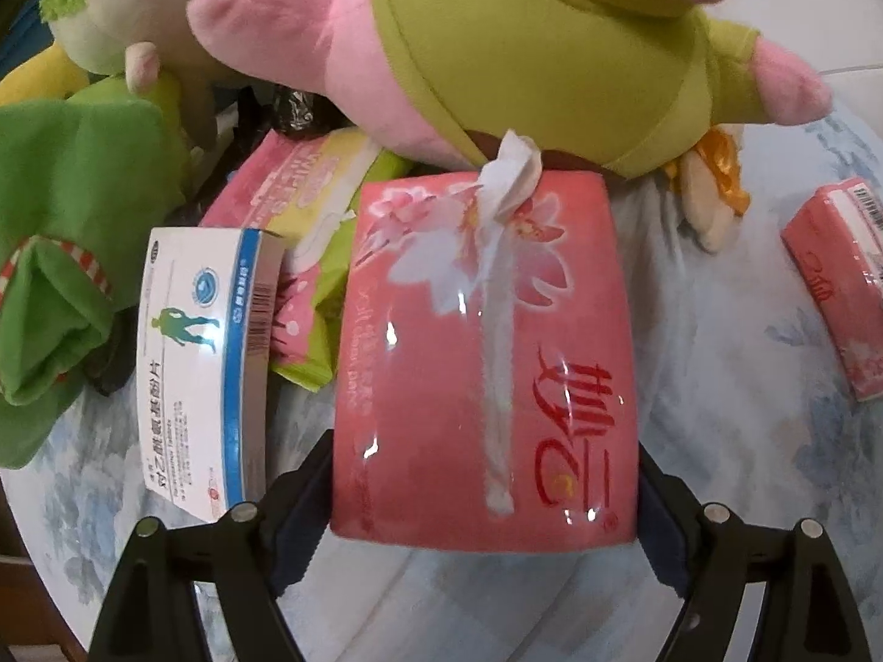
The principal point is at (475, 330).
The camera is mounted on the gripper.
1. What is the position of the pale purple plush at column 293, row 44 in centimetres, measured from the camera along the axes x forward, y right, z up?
(8.7, -6.2, 9.8)
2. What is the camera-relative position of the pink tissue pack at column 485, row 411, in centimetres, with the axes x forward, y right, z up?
(8.5, 0.2, -1.7)
